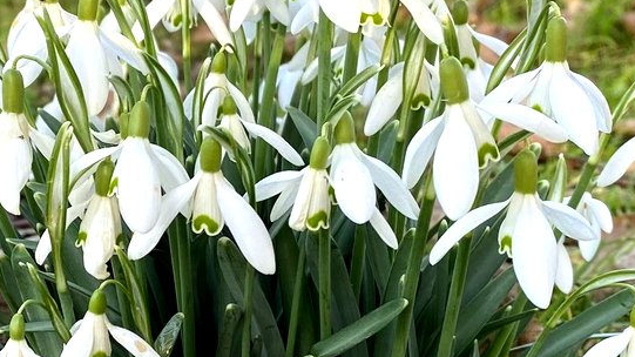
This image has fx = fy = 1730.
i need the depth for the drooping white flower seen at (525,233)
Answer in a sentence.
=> The depth is 369 mm.
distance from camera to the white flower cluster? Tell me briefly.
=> 374 mm.
